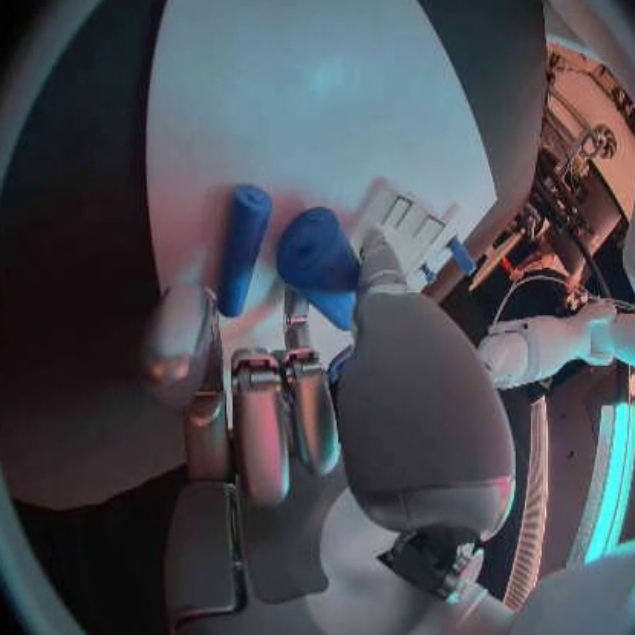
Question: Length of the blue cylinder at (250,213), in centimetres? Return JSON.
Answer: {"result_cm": 5.3}

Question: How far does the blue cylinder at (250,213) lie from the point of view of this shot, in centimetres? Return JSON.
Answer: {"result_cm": 6.4}

